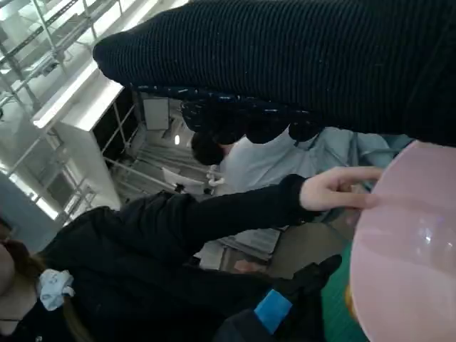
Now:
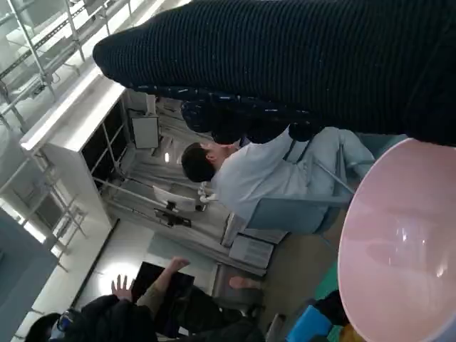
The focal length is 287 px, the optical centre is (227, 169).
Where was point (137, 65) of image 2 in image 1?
on the gripper
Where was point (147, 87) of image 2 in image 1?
on the gripper
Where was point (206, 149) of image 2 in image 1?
hidden
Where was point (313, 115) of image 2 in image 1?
on the gripper
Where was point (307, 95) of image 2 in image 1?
on the gripper
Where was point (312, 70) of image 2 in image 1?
on the gripper
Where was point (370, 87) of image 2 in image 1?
on the gripper
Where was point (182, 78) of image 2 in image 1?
on the gripper
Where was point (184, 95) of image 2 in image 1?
on the gripper
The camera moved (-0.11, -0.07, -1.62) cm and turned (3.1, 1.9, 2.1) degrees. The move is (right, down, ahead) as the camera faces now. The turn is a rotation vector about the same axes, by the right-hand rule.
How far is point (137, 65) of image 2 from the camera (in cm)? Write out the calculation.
In image 1: it moves with the camera, so can't triangulate
Depth ≈ 8.2 cm
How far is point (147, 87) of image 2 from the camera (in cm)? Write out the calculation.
In image 1: it moves with the camera, so can't triangulate
Depth ≈ 8.6 cm
